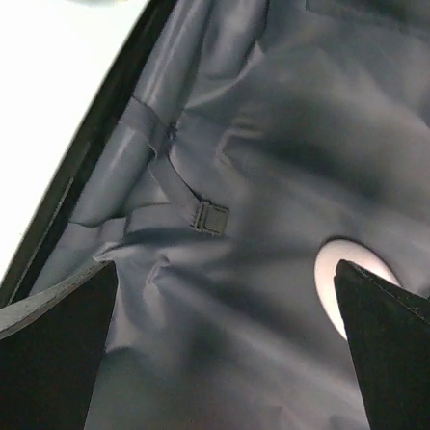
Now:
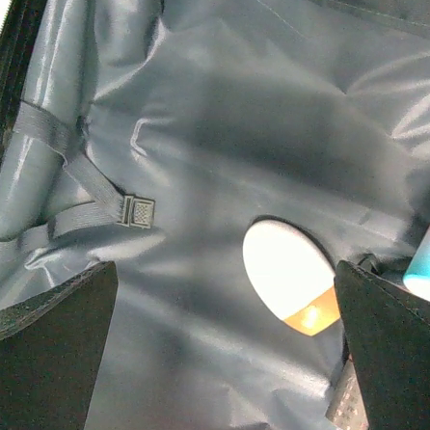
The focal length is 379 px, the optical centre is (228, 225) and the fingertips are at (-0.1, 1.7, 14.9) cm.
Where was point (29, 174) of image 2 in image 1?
[122, 166]
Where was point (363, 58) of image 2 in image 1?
out of view
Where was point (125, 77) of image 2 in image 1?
[218, 91]
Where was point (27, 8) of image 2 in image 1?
[156, 14]
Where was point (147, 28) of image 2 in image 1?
[248, 48]
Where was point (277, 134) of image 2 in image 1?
[360, 159]
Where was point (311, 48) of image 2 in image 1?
[404, 82]
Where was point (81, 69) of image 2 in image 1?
[186, 77]
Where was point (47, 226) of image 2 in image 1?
[125, 219]
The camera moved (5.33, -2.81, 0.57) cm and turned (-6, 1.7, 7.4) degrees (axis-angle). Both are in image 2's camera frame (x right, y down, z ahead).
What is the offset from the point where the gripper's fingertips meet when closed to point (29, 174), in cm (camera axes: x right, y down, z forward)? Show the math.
Same point in image 1: (122, 166)
Lens distortion: small
With the camera's turn undone = (122, 166) rotated by (6, -1.7, -7.4) degrees = (98, 139)
Shift in x = 98 - 29 = 69 px
Pixels from centre = 98 - 228 = -130 px
Depth = (focal length · move right - pixels from centre · move ahead) / shift = (379 · 5.33 - (-130) · 0.57) / 69 = (2020.07 - (-74.1)) / 69 = 2094.17 / 69 = 30.4 cm
Right of the camera ≈ -16.2 cm
Down from the camera ≈ -4.0 cm
Offset = (right, down, depth) - fingertips = (-16.2, -4.0, 30.4) - (-0.1, 1.7, 14.9) = (-16.1, -5.7, 15.5) cm
Would the fingertips close on that exact spot? no
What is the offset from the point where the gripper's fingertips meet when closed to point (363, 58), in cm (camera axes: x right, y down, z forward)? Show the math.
Same point in image 1: out of view, so can't triangulate
Depth ≈ 27.1 cm
Right of the camera ≈ 9.8 cm
Down from the camera ≈ -12.1 cm
Offset = (right, down, depth) - fingertips = (9.8, -12.1, 27.1) - (-0.1, 1.7, 14.9) = (9.9, -13.8, 12.2) cm
Would the fingertips close on that exact spot? no
